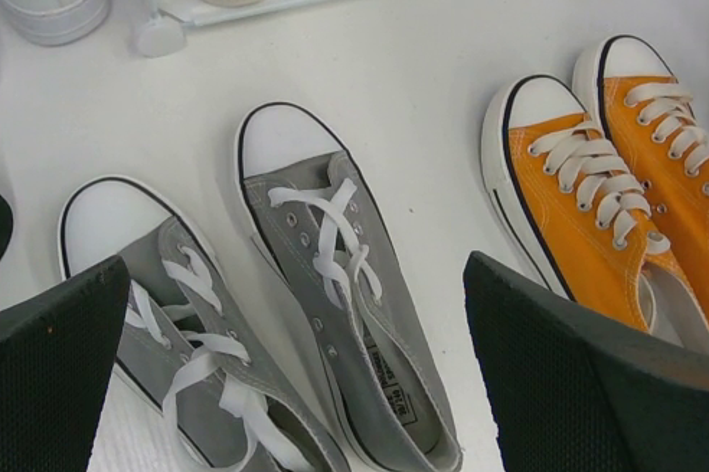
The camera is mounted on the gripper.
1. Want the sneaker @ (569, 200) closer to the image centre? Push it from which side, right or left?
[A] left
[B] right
B
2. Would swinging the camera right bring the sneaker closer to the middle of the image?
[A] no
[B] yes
B
